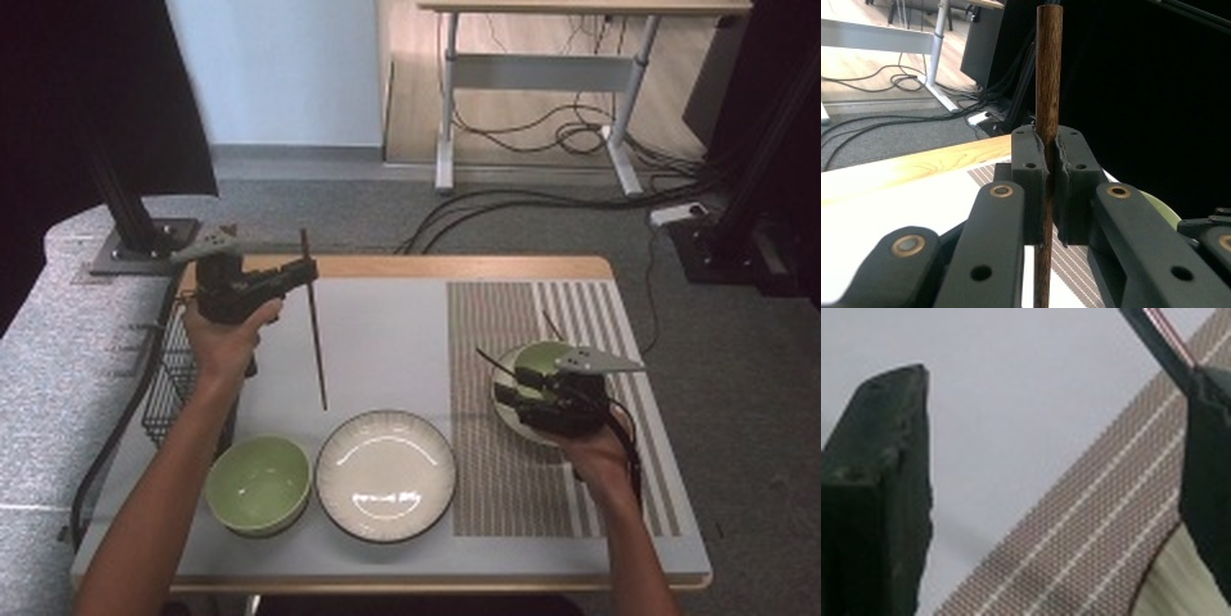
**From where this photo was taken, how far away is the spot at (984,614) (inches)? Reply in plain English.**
The image puts the spot at (984,614) at a depth of 8.7 inches.

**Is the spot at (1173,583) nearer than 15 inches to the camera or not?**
Yes

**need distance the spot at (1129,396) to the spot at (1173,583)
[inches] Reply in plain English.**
The real-world distance between the spot at (1129,396) and the spot at (1173,583) is approximately 4.0 inches.

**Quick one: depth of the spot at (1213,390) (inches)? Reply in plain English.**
The spot at (1213,390) has a depth from the camera of 3.8 inches.

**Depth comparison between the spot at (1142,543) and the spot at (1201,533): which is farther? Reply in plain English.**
Measured from the camera, the farther of the spot at (1142,543) and the spot at (1201,533) is the spot at (1142,543).

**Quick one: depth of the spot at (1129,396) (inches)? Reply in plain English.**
The distance from the camera to the spot at (1129,396) comes out to 10.8 inches.

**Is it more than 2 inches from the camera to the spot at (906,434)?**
Yes

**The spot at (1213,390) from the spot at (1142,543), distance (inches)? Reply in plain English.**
The direct distance between the spot at (1213,390) and the spot at (1142,543) works out to 5.5 inches.

